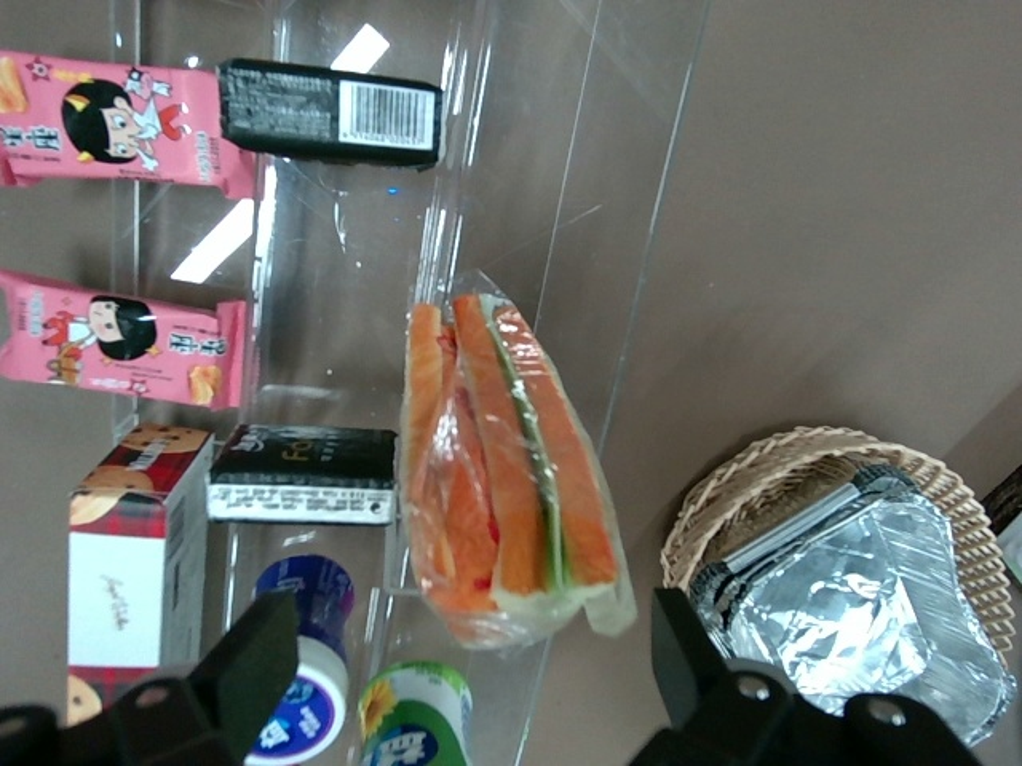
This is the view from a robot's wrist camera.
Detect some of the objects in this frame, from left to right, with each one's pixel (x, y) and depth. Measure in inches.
1. pink snack package: [59, 117], 10.3 in
2. pink snack package: [59, 332], 11.4 in
3. orange sandwich bread package: [138, 535], 11.0 in
4. black small box: [301, 112], 8.1 in
5. black small box: [302, 474], 9.9 in
6. blue white plastic bottle: [312, 714], 9.9 in
7. green white container: [412, 714], 9.8 in
8. orange sandwich bread package: [510, 519], 6.1 in
9. clear acrylic shelf: [562, 118], 13.9 in
10. wicker basket: [775, 477], 14.7 in
11. silver foil bag: [859, 591], 16.8 in

